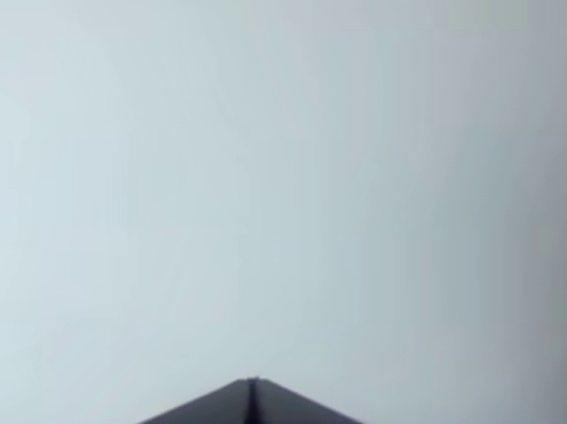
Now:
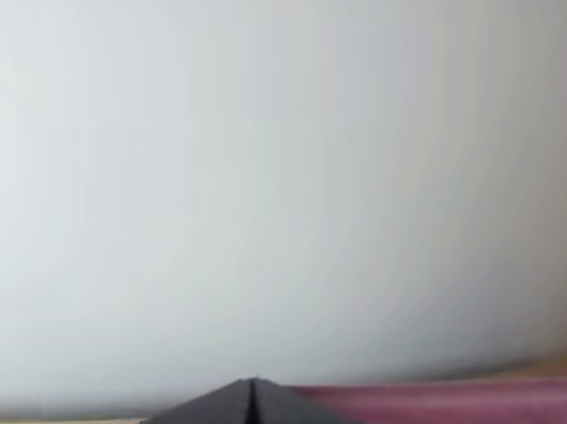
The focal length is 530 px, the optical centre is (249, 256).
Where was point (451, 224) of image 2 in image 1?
[552, 349]
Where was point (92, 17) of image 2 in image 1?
[152, 93]
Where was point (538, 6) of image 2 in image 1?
out of view
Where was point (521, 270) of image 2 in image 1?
out of view
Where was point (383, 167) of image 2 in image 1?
[488, 288]
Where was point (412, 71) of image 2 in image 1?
[530, 175]
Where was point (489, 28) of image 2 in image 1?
out of view
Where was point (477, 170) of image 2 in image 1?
out of view
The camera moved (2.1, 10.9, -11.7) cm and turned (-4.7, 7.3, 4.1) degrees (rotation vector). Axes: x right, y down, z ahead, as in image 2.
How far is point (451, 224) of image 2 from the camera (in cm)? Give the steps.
In image 1: (552, 349)
Lens distortion: too large to triangulate
Depth by eye ~ 89.1 cm
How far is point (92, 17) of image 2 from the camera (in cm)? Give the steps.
In image 1: (152, 93)
Lens distortion: too large to triangulate
Depth by eye ~ 64.5 cm
